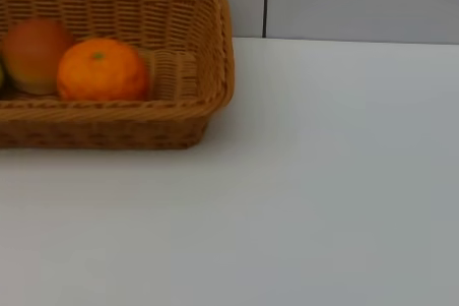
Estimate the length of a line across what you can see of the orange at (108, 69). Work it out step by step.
True size ≈ 7.0 cm
Edges: (58, 69), (146, 69)
Size in pixels = 146 - 58 = 88 px
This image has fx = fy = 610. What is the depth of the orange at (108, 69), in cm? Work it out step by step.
Depth = focal length * true size / size in pixels = 610 * 7.0 / 88 = 48.5 cm
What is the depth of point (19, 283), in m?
0.439
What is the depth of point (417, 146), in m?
0.571
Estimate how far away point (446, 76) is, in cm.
65.0
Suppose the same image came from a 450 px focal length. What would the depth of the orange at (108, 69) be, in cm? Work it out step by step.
Depth = focal length * true size / size in pixels = 450 * 7.0 / 88 = 35.8 cm
